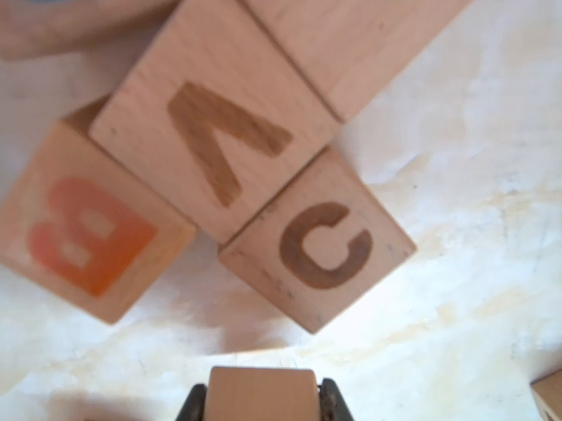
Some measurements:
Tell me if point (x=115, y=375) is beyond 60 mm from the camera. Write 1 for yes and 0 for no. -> 1
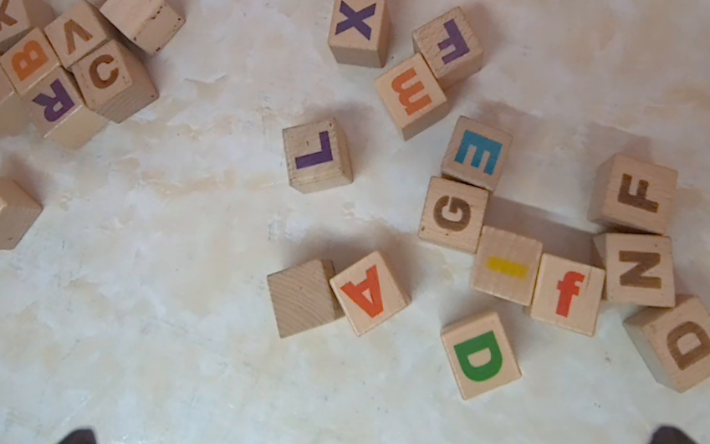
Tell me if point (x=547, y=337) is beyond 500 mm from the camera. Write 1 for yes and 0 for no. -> 0
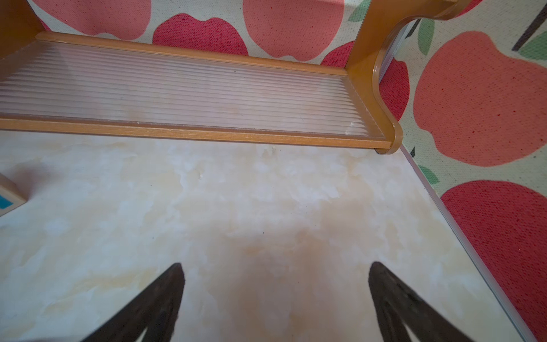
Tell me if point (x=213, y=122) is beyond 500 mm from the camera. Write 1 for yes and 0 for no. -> 0
